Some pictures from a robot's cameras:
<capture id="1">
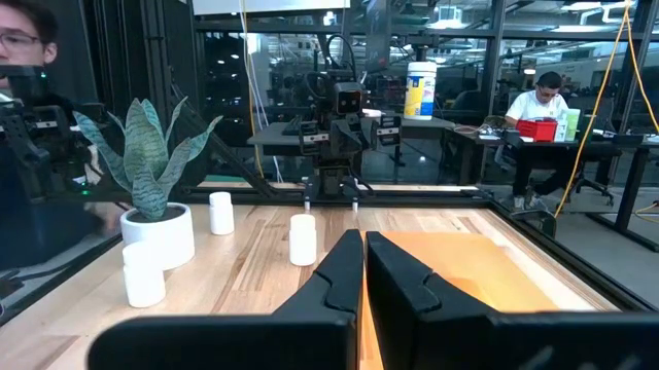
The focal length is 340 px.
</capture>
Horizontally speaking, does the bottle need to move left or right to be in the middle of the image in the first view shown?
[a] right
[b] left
[a] right
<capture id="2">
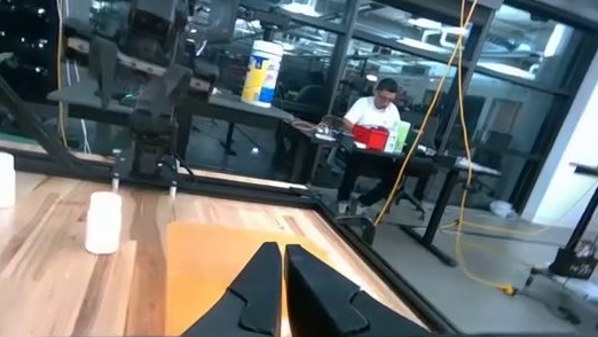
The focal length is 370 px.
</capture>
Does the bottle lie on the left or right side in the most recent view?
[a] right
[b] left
[b] left
